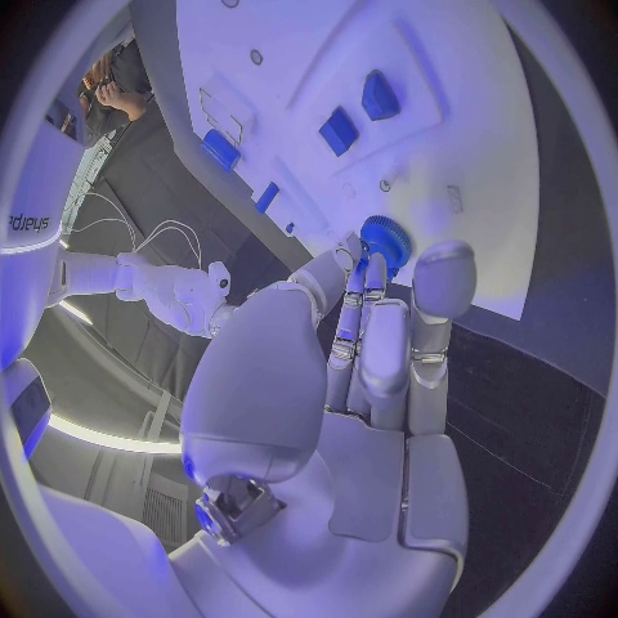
**Question:** Guess how far the spot at pixel x=281, y=174 is from the lens. Tell me briefly.
**Answer:** The camera is 21 cm from the spot at pixel x=281, y=174.

**Question:** How much further from the lens than the spot at pixel x=283, y=116 is the spot at pixel x=313, y=224? Tell me briefly.
**Answer:** I'd say 14 cm.

**Question:** How far away does the spot at pixel x=393, y=191 sit from the point where this was shot? Tell me briefly.
**Answer:** Depth: 13 cm.

**Question:** Determine the distance from the spot at pixel x=393, y=191 to the spot at pixel x=281, y=174. Tell me briefly.
**Answer:** Straight line: 16 cm.

**Question:** What distance separates the spot at pixel x=390, y=161 from the camera? Tell me briefly.
**Answer:** Maybe 11 cm.

